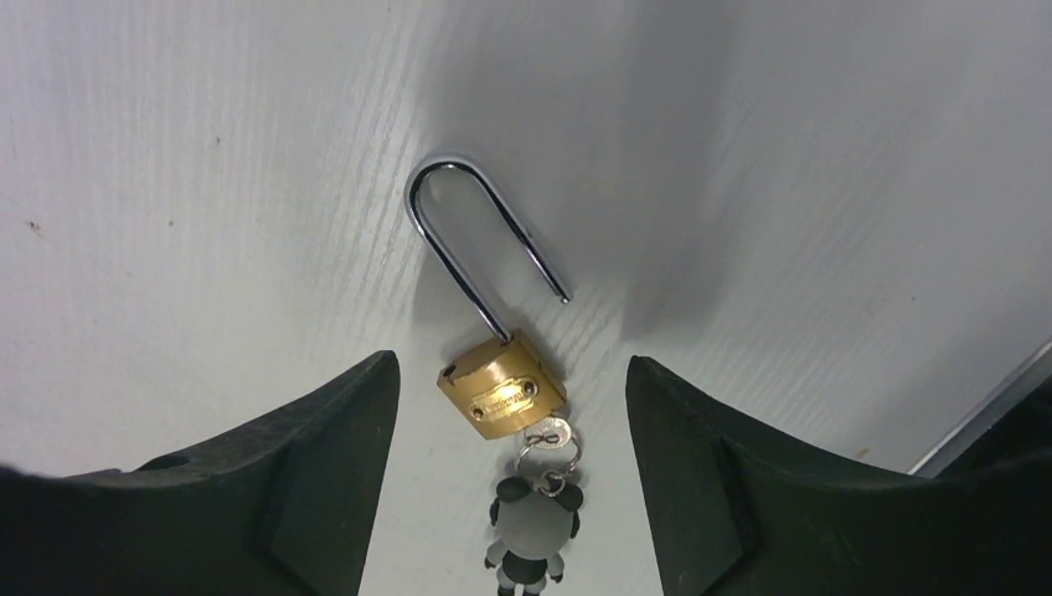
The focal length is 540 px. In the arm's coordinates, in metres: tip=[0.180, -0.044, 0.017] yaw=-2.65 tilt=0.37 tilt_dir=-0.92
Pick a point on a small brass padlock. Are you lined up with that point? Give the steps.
Small brass padlock: pixel (501, 389)
Going straight down, the gripper lands at: (512, 353)
Error right in the image ≈ -0.002 m
Error up in the image ≈ -0.010 m
Image right, in the arm's axes = (cos(yaw), sin(yaw)) = (cos(-2.65), sin(-2.65)) = (-0.882, -0.472)
Image up, in the arm's axes = (-sin(yaw), cos(yaw)) = (0.472, -0.882)
Move = error right × image right + error up × image up = -0.002 × (-0.882, -0.472) + (-0.010) × (0.472, -0.882) = (-0.003, 0.010) m
Goal = tip + move = (0.180, -0.044) + (-0.003, 0.010) = (0.177, -0.034) m
Length of the move = √((-0.003)² + 0.010²) = 0.010 m
Lined up (within 0.02 m)? 0.010 < 0.02, so yes
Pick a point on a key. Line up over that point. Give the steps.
Key: pixel (547, 437)
Going straight down, the gripper lands at: (512, 353)
Error right in the image ≈ 0.011 m
Error up in the image ≈ -0.040 m
Image right, in the arm's axes = (cos(yaw), sin(yaw)) = (cos(-2.65), sin(-2.65)) = (-0.882, -0.472)
Image up, in the arm's axes = (-sin(yaw), cos(yaw)) = (0.472, -0.882)
Move = error right × image right + error up × image up = 0.011 × (-0.882, -0.472) + (-0.040) × (0.472, -0.882) = (-0.029, 0.030) m
Goal = tip + move = (0.180, -0.044) + (-0.029, 0.030) = (0.151, -0.014) m
Length of the move = √((-0.029)² + 0.030²) = 0.042 m
Lined up to begin with (within 0.02 m)? 0.042 ≥ 0.02, so no
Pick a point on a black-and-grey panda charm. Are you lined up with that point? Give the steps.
Black-and-grey panda charm: pixel (531, 534)
Going straight down, the gripper lands at: (512, 353)
Error right in the image ≈ 0.007 m
Error up in the image ≈ -0.072 m
Image right, in the arm's axes = (cos(yaw), sin(yaw)) = (cos(-2.65), sin(-2.65)) = (-0.882, -0.472)
Image up, in the arm's axes = (-sin(yaw), cos(yaw)) = (0.472, -0.882)
Move = error right × image right + error up × image up = 0.007 × (-0.882, -0.472) + (-0.072) × (0.472, -0.882) = (-0.040, 0.060) m
Goal = tip + move = (0.180, -0.044) + (-0.040, 0.060) = (0.140, 0.016) m
Length of the move = √((-0.040)² + 0.060²) = 0.072 m
Lined up (within 0.02 m)? 0.072 ≥ 0.02, so no
